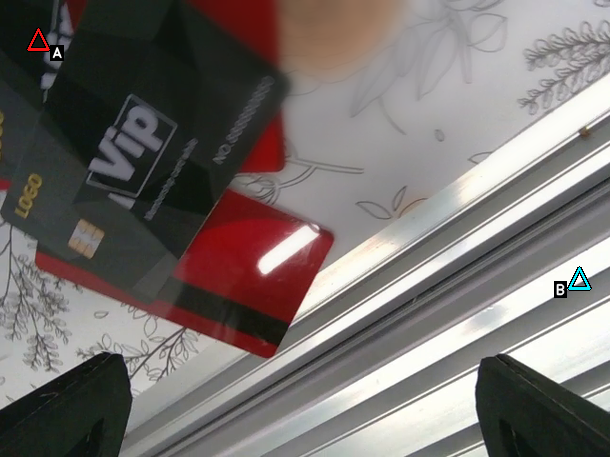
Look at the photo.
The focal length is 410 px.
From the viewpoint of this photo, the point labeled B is 120mm away.
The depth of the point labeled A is 107mm.
